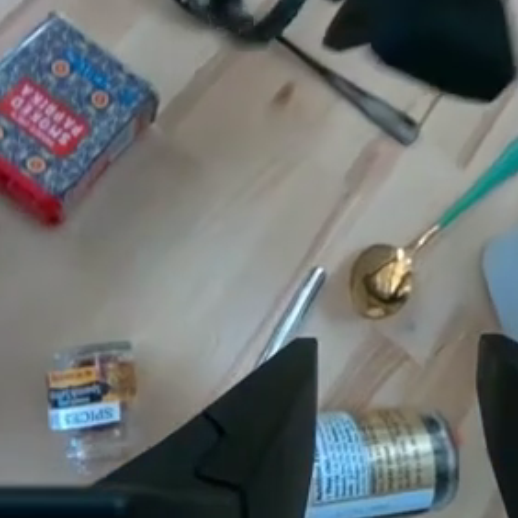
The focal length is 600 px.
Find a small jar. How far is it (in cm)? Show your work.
Location: (94, 370)
Edges: (51, 411), (131, 405)
Apparent span = sqrt((131 - 51)**2 + (411 - 405)**2) = 80 px
True span ~ 3.5 cm
Distance from the camera = focal length * true span / apparent span = 600 * 3.5 / 80 = 26.2 cm
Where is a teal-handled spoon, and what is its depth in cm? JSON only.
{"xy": [381, 274], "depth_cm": 34.7}
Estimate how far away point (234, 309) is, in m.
0.341
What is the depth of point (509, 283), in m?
0.374
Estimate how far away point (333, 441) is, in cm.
29.8
